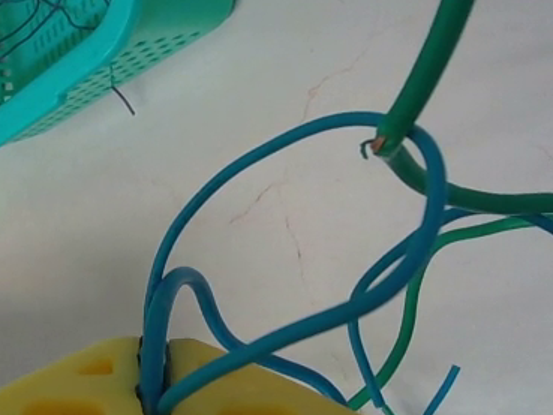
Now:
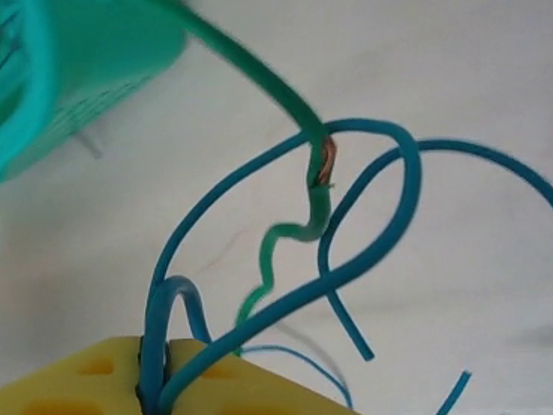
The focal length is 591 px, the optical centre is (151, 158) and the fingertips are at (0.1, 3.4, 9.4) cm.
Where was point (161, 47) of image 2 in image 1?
[214, 5]
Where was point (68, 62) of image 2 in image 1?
out of view
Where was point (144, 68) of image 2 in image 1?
[198, 21]
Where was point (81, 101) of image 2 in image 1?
[141, 41]
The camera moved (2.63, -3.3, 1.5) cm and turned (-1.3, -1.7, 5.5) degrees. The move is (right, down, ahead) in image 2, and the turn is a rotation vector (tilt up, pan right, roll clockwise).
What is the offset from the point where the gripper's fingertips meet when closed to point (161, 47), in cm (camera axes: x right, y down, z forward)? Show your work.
Match in image 1: (214, 5)
Lens distortion: small
Without the rotation = (214, 5) rotated by (1.3, 1.7, -5.5) degrees = (216, -16)
Parallax in y = -16 - 47 = -63 px
Pixels from centre = -16 - 158 = -174 px
Depth = (focal length · move down - pixels from centre · move ahead) / parallax = (591 · (-3.3) - (-174) · 1.5) / (-63) = (-1950.3 - (-261)) / (-63) = -1689.3 / (-63) = 26.8 cm
Right of the camera = (x - centre x) · depth / focal length = (161 - 151) · 26.8 / 591 = 0.5 cm
Down from the camera = (y - centre y) · depth / focal length = (47 - 158) · 26.8 / 591 = -5.0 cm
From the fingertips = (right, down, depth) - fingertips = (0.5, -5.0, 26.8) - (0.1, 3.4, 9.4) = (0.4, -8.4, 17.4) cm
Between the fingers? no
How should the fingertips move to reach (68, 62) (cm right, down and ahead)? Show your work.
Match in image 1: out of view, so can't triangulate
Estimated depth ≈ 20.7 cm
Right of the camera = (x - centre x) · depth / focal length = (68 - 151) · 20.7 / 591 = -2.9 cm
Down from the camera = (y - centre y) · depth / focal length = (62 - 158) · 20.7 / 591 = -3.4 cm
From the fingertips = (right, down, depth) - fingertips = (-2.9, -3.4, 20.7) - (0.1, 3.4, 9.4) = (-3.0, -6.8, 11.3) cm
Between the fingers? no
